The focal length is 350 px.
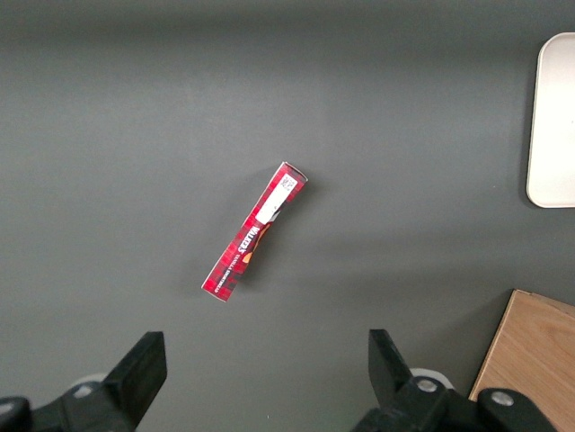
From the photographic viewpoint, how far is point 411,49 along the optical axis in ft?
1.712

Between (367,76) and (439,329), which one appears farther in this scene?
(439,329)

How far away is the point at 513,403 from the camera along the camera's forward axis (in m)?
0.090

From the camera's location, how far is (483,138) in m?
0.546

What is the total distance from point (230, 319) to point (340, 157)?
1.055 ft

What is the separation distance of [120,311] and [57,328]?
0.114 meters

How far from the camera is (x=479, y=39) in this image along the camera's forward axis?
20.54 inches

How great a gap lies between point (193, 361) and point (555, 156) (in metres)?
0.685

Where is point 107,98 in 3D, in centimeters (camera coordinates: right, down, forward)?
(-28.0, -18.7, 53.2)

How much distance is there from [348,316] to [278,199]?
0.820 feet

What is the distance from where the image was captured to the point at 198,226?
0.564 m

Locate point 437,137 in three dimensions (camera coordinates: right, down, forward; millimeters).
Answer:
(232, -131, 544)

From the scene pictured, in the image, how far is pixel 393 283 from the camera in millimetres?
582

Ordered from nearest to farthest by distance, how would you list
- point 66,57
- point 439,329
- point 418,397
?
point 418,397
point 66,57
point 439,329

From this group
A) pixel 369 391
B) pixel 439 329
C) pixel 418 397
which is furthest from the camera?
pixel 369 391

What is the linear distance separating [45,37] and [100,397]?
0.614 m

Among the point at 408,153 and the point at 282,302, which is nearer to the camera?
the point at 408,153

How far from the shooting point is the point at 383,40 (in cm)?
51.9

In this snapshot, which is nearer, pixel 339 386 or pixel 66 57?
pixel 66 57

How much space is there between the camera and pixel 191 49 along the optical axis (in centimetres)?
52.0

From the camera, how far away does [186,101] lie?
0.533 meters

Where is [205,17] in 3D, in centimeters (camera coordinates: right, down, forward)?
(-12.6, -30.1, 51.3)

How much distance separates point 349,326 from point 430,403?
527mm
